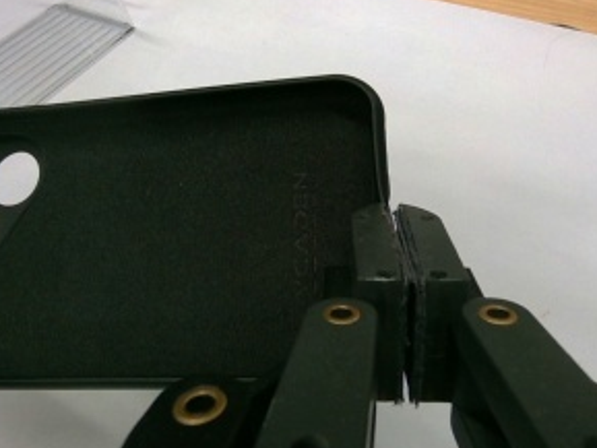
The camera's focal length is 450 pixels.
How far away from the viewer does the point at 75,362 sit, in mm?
Approximately 107 millimetres

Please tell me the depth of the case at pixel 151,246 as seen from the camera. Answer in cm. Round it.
Approximately 11 centimetres

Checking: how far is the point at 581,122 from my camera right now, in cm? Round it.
Approximately 25 centimetres

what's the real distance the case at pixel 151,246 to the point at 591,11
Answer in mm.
Approximately 396 millimetres

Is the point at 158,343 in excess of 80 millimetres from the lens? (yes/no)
Yes

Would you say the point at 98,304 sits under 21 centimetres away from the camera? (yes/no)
Yes

